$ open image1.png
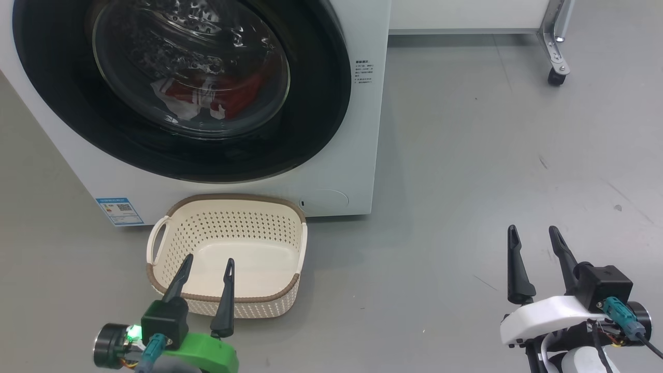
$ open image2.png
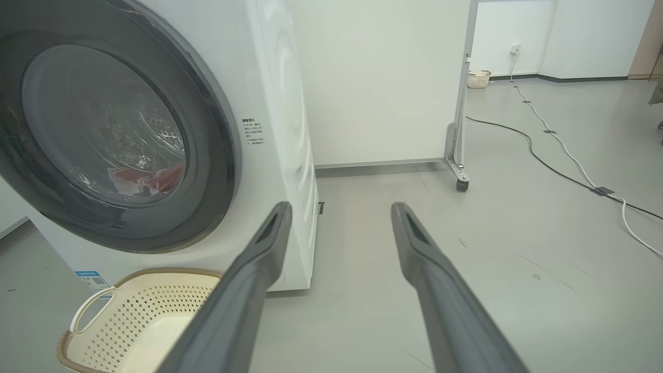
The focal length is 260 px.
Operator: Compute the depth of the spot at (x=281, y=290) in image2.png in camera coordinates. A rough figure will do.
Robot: 64 centimeters
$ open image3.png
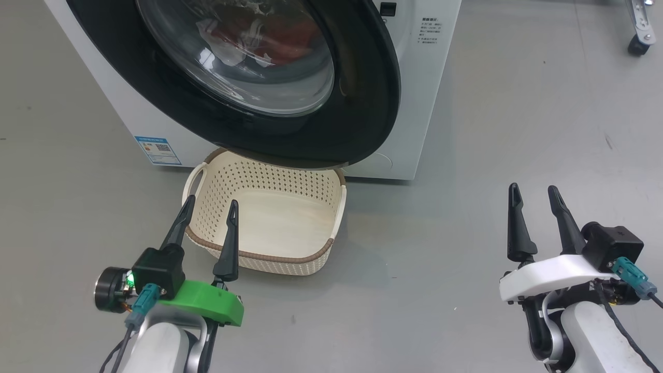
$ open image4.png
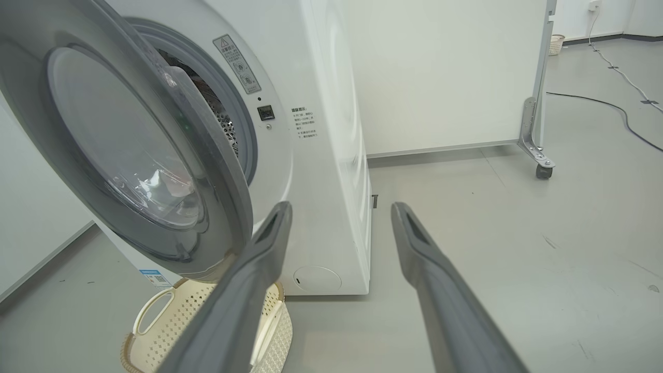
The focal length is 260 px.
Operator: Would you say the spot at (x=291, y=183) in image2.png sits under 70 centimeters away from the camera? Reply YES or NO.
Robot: YES
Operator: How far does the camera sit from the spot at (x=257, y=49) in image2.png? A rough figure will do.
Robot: 38 centimeters
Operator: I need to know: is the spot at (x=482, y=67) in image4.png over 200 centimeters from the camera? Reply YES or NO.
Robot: NO
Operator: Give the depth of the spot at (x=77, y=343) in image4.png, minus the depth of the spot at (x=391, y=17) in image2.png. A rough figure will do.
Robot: -16 centimeters
